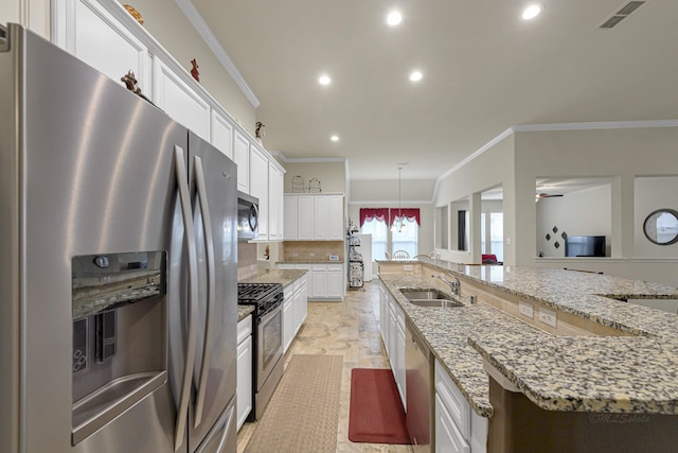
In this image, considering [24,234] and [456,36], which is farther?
[456,36]

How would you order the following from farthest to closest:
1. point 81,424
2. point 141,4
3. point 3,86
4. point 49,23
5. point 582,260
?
point 582,260
point 141,4
point 49,23
point 81,424
point 3,86

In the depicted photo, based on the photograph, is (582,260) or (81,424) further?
(582,260)

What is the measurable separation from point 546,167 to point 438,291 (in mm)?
3504

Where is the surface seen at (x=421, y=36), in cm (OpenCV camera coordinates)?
(73, -168, 261)

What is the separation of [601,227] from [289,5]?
29.4 ft

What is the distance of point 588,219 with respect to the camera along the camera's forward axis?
26.1 feet

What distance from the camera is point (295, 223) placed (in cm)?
655

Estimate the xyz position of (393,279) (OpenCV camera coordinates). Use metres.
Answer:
(0.64, 0.62, 3.44)

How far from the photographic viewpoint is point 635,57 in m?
2.96

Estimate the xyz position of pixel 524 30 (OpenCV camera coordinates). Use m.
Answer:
(1.60, -1.68, 2.53)

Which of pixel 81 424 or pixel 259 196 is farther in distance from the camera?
pixel 259 196

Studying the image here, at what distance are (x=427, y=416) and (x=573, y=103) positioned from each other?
4564mm

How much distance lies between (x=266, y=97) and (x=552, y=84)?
346cm

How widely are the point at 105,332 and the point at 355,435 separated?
1919 millimetres

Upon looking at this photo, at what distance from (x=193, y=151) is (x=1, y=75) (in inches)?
22.0

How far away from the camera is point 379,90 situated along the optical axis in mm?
3584

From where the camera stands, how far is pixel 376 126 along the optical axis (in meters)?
4.82

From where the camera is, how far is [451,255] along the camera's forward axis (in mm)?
8172

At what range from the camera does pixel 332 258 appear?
22.0 feet

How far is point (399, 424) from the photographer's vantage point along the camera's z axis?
2.22 m

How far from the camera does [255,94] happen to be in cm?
373

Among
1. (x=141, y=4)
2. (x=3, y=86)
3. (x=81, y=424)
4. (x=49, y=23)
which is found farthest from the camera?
(x=141, y=4)
